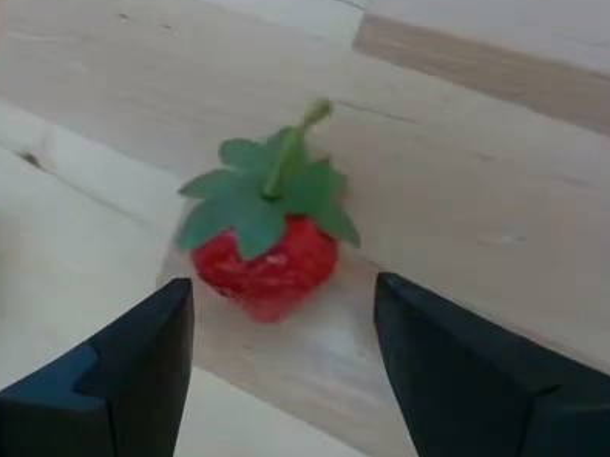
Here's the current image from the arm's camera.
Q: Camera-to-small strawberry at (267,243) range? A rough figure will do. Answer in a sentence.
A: The camera sees the small strawberry at (267,243) at a depth of 10 cm.
